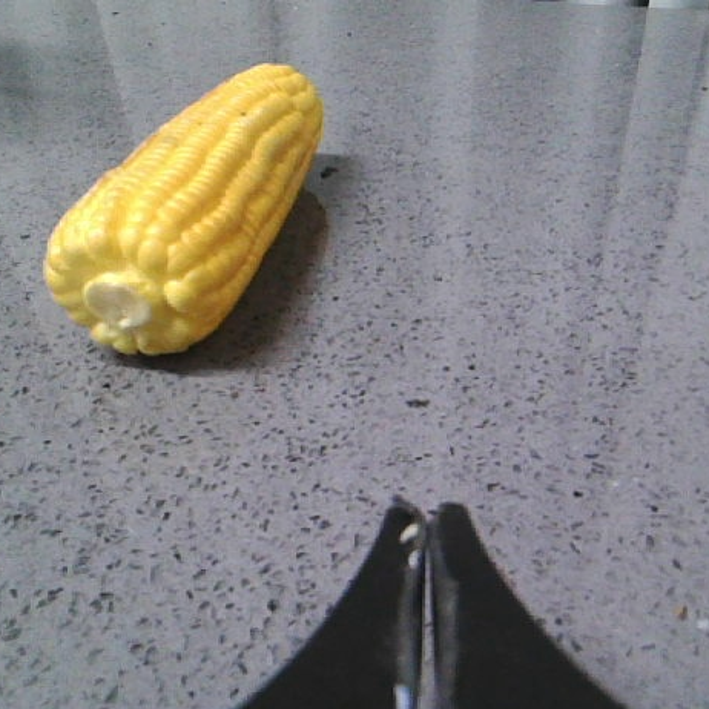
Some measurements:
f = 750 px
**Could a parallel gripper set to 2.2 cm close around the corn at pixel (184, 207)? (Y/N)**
N

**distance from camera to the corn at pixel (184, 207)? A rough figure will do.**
0.20 m

